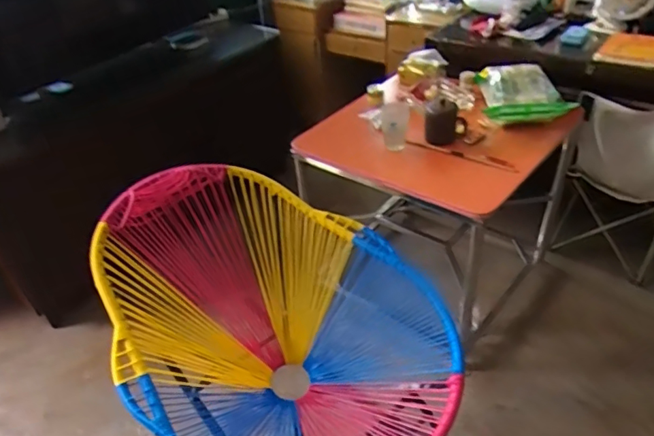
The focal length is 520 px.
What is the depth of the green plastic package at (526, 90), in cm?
156.4
